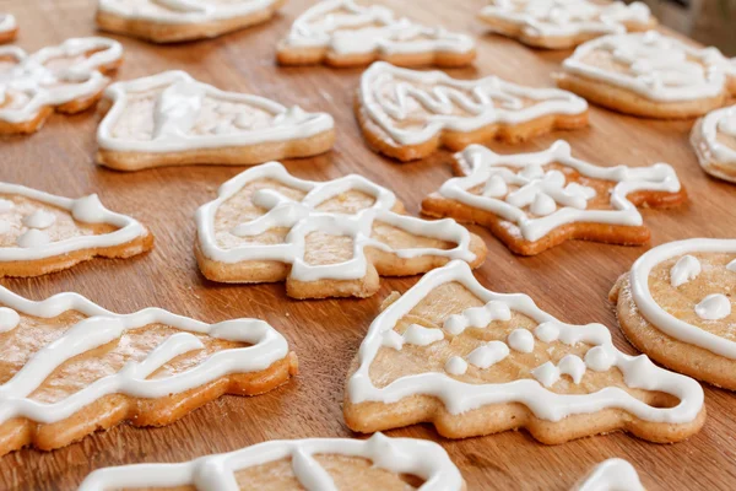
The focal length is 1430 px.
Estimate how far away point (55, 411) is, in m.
0.322
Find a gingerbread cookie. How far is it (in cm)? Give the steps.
Location: (508, 370)
Opposite edges: (361, 347), (702, 402)
Apparent size = √((702 - 361)² + (402 - 347)²) = 345 px
Real size ≈ 8.2 cm
Depth = focal length × real size / apparent size = 1430 × 8.2 / 345 = 34.0 cm
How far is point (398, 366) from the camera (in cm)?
34.2
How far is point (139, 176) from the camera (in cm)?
43.2
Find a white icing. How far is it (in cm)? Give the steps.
Location: (521, 387)
Opposite edges: (364, 340), (703, 397)
Apparent size = √((703 - 364)² + (397 - 340)²) = 344 px
Real size ≈ 8.1 cm
Depth = focal length × real size / apparent size = 1430 × 8.1 / 344 = 33.7 cm
